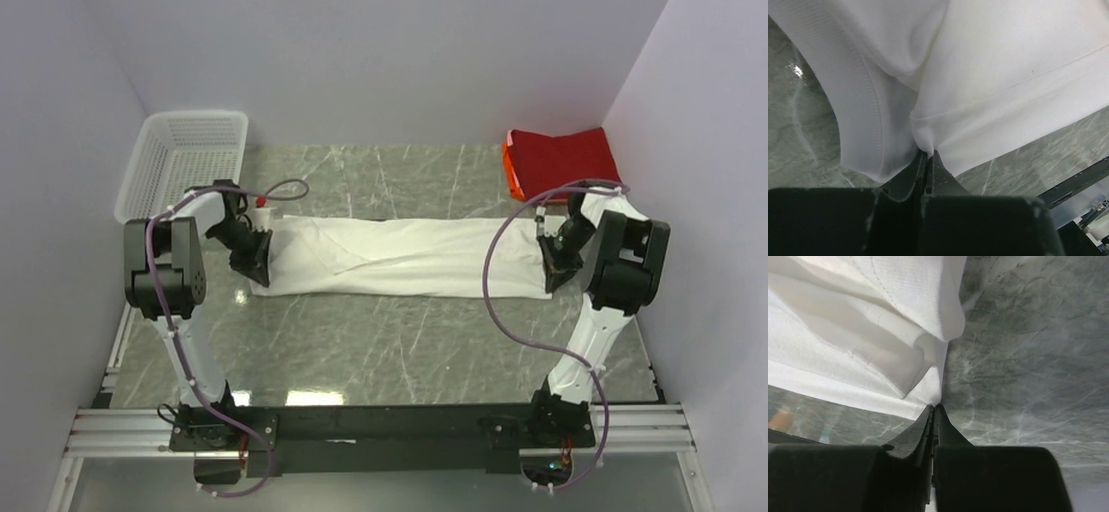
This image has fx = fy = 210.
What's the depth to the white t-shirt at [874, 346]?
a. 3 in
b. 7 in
a
